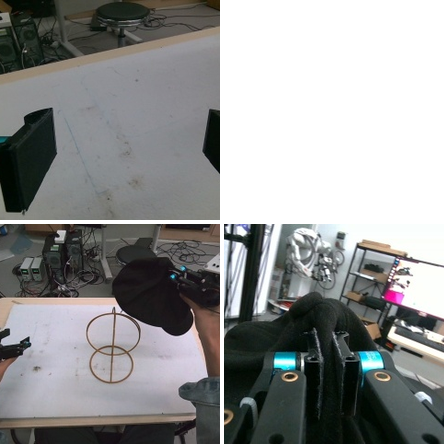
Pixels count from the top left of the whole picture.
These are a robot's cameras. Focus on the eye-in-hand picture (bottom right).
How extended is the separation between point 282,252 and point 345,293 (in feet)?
4.004

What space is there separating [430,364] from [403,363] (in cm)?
20.3

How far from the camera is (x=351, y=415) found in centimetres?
9.0

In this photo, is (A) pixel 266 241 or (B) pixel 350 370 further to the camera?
(A) pixel 266 241

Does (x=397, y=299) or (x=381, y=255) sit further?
(x=381, y=255)

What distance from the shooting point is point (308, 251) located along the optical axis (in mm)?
2889

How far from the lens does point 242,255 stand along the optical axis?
4.382ft

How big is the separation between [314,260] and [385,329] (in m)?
1.451

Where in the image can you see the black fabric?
(323, 320)

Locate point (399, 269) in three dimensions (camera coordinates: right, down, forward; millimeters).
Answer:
(502, -506, 1652)

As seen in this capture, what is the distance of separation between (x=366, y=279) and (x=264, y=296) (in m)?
1.743

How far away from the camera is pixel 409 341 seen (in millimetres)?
1435

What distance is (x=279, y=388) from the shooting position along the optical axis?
0.198ft

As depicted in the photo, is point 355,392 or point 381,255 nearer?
point 355,392

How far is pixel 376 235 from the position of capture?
123.92 inches

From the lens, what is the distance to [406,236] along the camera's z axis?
2994 millimetres

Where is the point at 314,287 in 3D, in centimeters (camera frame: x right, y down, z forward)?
(-35.9, -82.9, 355.7)

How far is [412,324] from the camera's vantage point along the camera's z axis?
1.798 metres
